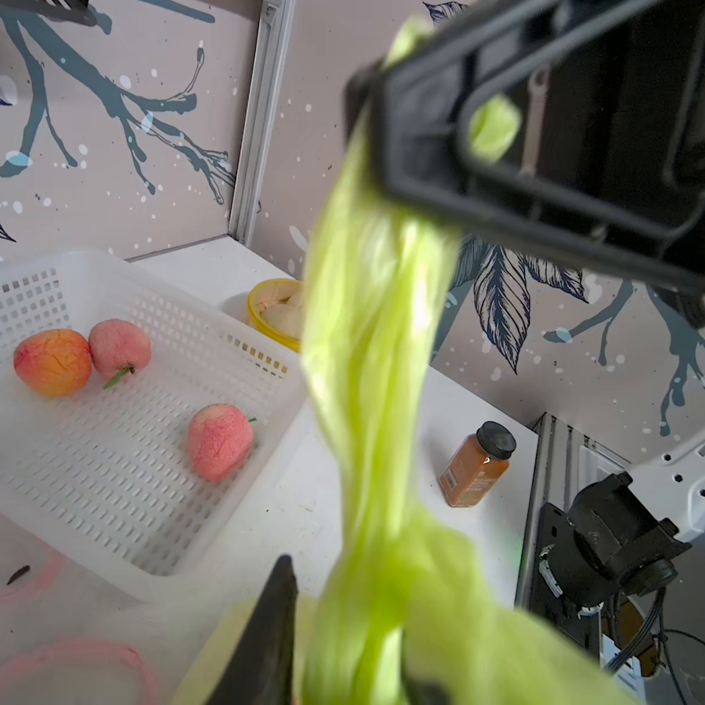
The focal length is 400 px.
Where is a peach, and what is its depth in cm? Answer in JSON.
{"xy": [51, 356], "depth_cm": 39.5}
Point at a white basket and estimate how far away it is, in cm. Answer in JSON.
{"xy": [79, 463], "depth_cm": 38.2}
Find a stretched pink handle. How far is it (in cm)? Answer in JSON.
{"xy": [71, 650], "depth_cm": 28.5}
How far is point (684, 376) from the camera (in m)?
0.601
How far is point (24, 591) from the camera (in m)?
0.302
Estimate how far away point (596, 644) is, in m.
0.397
